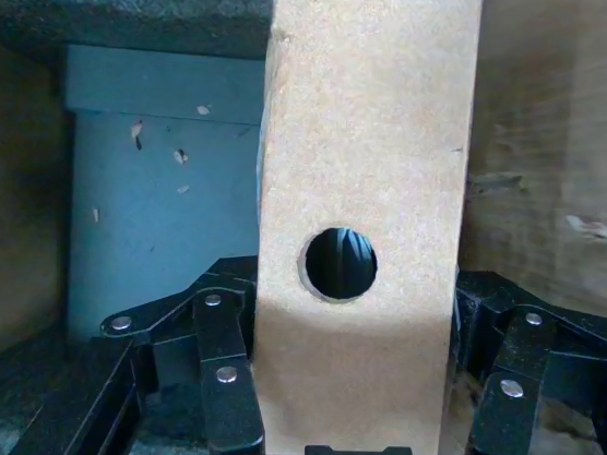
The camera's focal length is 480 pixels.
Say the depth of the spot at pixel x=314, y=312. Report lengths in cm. about 11.9 centimetres
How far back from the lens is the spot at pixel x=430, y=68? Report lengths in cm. about 11.1 centimetres
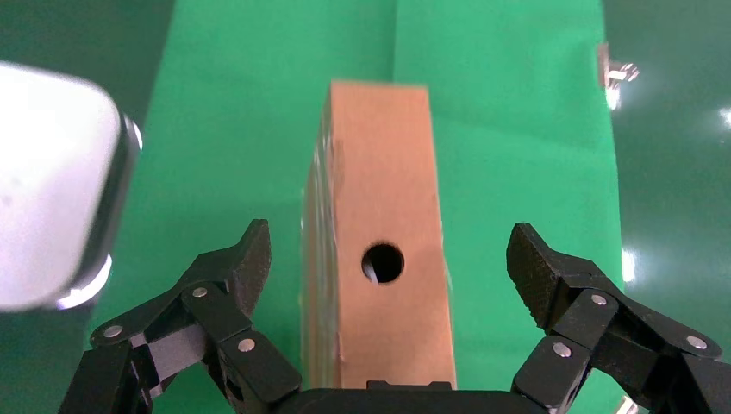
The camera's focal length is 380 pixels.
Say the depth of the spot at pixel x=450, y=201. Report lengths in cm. about 45.6 centimetres
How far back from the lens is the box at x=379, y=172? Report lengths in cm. about 18.0 centimetres
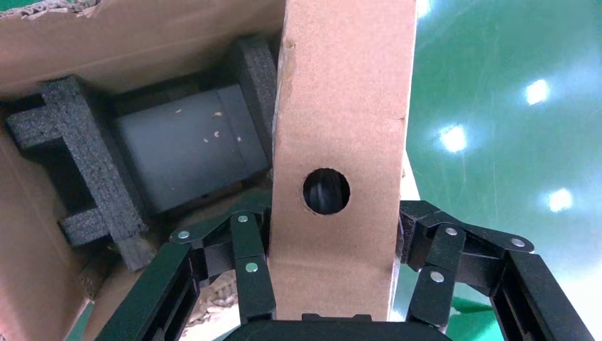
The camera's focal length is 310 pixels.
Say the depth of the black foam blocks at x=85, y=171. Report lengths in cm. about 39.3 centimetres
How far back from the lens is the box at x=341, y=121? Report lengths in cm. about 11.3 centimetres
